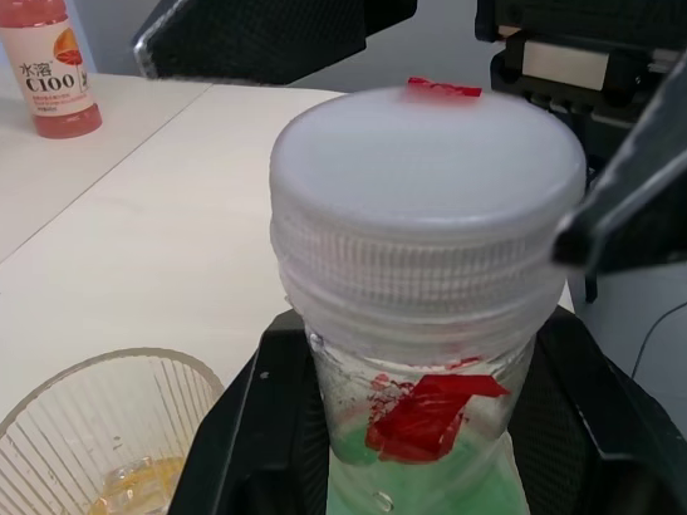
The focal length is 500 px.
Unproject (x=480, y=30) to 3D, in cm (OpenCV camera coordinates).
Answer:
(2.9, -4.9, 10.5)

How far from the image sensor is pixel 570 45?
91 mm

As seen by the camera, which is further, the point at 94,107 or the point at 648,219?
the point at 94,107

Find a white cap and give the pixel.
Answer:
(427, 176)

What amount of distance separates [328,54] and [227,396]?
0.061 m

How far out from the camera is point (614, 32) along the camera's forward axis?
0.273ft

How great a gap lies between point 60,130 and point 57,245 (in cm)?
18.7

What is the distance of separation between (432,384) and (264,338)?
0.027m

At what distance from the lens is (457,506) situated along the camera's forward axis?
0.262 feet

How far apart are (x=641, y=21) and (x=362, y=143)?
5.6cm

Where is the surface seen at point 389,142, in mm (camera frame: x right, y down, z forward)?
(6, -14, 60)

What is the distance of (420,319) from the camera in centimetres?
5.2

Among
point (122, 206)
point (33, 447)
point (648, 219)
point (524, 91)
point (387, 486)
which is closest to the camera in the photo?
point (648, 219)

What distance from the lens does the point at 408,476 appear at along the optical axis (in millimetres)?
72

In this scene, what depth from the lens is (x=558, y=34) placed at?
93 millimetres

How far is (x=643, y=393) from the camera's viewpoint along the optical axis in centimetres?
6.1

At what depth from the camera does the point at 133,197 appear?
425 millimetres

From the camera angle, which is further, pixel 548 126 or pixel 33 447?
pixel 33 447
